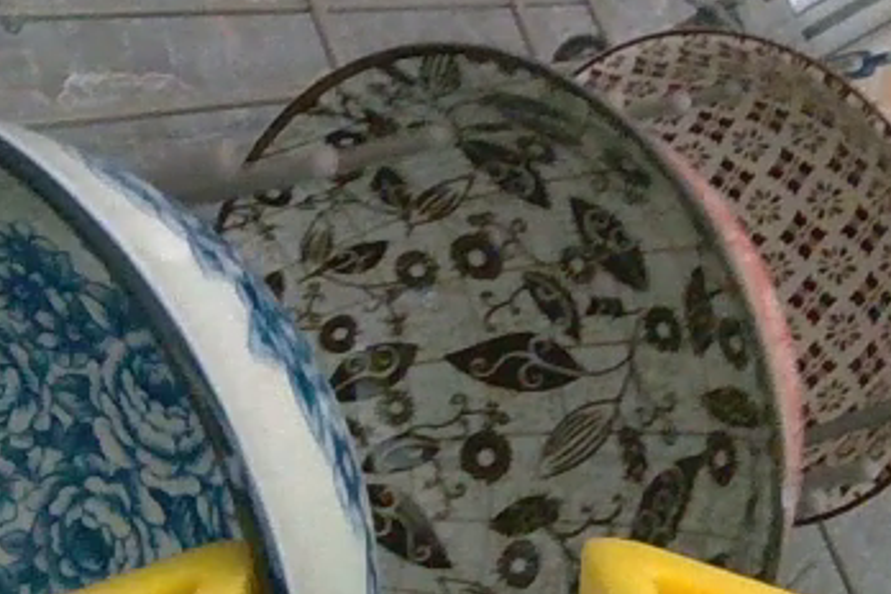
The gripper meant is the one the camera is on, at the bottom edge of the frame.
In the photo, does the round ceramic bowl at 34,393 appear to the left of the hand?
yes
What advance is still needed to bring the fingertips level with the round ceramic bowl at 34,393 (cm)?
5.7
